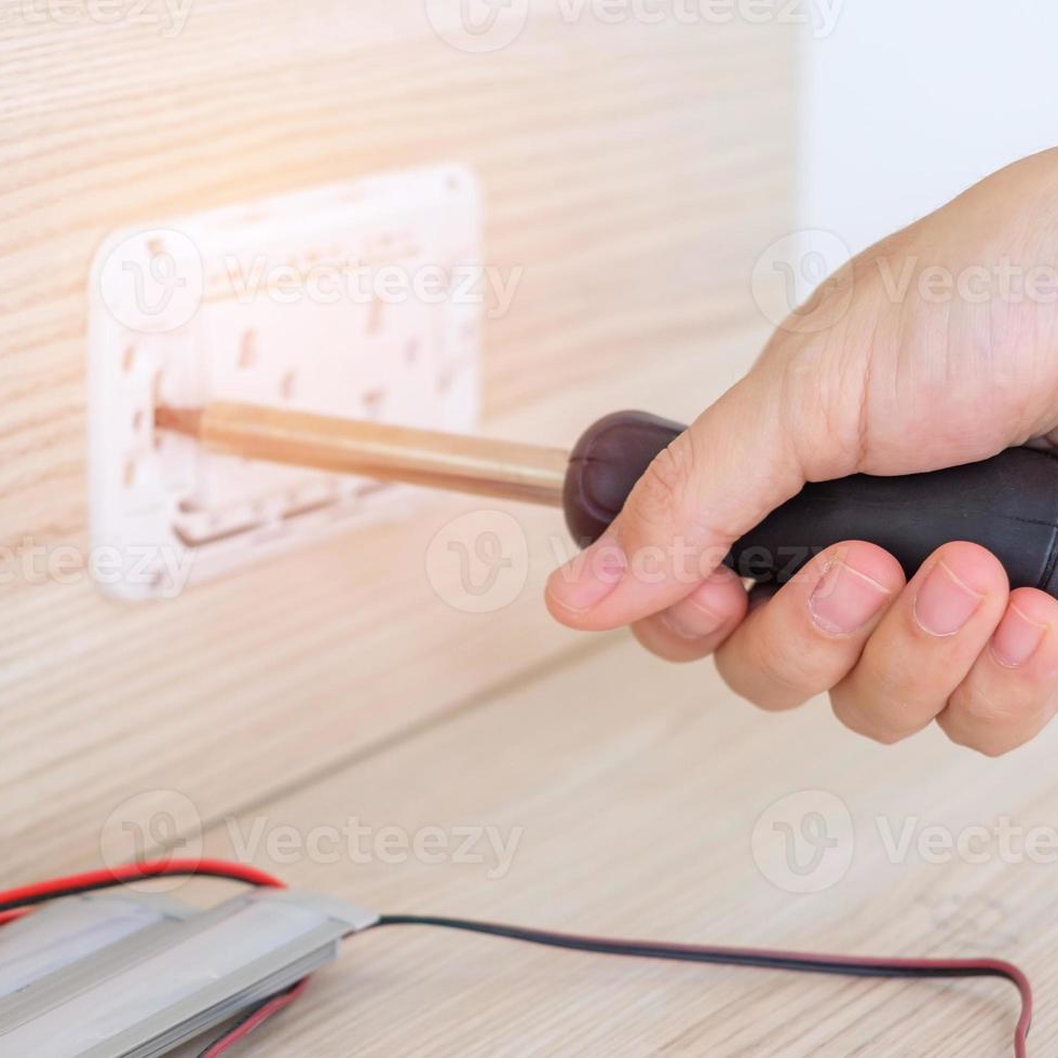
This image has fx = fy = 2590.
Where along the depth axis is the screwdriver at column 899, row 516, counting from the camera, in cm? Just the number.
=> 49
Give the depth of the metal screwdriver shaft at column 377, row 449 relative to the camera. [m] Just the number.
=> 0.53
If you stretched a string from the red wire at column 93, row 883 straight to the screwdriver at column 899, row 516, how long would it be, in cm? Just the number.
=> 18
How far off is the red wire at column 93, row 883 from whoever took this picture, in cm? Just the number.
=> 52
